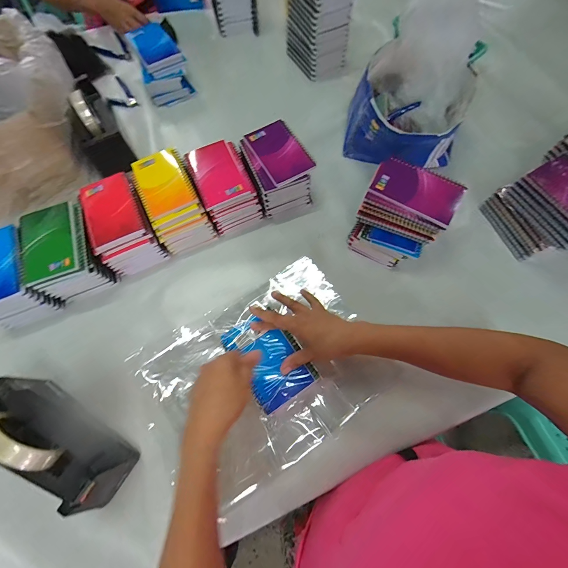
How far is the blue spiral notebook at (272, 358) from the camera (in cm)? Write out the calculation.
Opposite edges: (242, 321), (294, 397)
True span ≈ 13.4 cm
Span in the image = √((294 − 242)² + (397 − 321)²) = 92 px
Focal length ≈ 300 px
Distance from the camera = focal length × true span ÷ span in the image = 300 × 13.4 ÷ 92 = 43.7 cm
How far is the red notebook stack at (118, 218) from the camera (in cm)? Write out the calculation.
Opposite edges: (93, 183), (140, 272)
True span ≈ 17.7 cm
Span in the image = √((140 − 93)² + (272 − 183)²) = 101 px
Distance from the camera = focal length × true span ÷ span in the image = 300 × 17.7 ÷ 101 = 52.6 cm
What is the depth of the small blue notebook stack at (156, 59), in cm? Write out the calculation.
Opposite edges: (146, 24), (178, 103)
True span ≈ 19.1 cm
Span in the image = √((178 − 146)² + (103 − 24)²) = 85 px
Distance from the camera = focal length × true span ÷ span in the image = 300 × 19.1 ÷ 85 = 67.4 cm
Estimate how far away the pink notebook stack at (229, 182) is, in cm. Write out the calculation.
Opposite edges: (206, 145), (245, 227)
True span ≈ 16.8 cm
Span in the image = √((245 − 206)² + (227 − 145)²) = 91 px
Distance from the camera = focal length × true span ÷ span in the image = 300 × 16.8 ÷ 91 = 55.4 cm
